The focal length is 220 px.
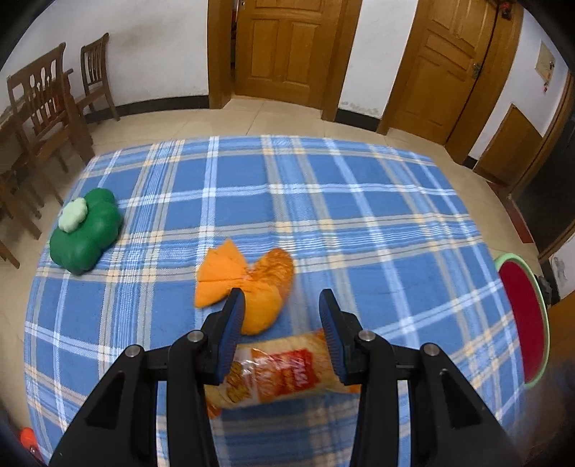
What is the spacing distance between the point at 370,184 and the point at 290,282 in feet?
0.532

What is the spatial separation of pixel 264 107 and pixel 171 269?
1751 millimetres

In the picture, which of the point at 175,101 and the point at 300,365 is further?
the point at 175,101

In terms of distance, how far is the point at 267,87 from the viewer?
155.9 centimetres

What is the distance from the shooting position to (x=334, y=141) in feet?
0.931

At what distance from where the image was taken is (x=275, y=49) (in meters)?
1.269

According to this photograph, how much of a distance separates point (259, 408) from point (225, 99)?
1.946 metres

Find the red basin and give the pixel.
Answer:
(523, 320)

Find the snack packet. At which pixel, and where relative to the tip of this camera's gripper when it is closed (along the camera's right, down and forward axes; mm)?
(284,370), offset (0, 39, -23)

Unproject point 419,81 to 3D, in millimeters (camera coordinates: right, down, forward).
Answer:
(1110, -1289, 1220)

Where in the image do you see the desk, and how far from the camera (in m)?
[359, 201], 0.219 m

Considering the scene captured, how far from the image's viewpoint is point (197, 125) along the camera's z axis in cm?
133.4

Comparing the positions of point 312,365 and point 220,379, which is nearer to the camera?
point 220,379

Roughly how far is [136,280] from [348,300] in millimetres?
168

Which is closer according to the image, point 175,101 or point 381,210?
point 381,210

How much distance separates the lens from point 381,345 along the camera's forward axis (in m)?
0.071

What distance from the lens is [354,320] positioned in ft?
0.298

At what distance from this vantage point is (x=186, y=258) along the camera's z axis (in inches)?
6.45

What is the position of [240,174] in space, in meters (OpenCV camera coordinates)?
(-0.047, -0.067, 0.224)

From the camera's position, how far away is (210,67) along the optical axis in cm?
119.9
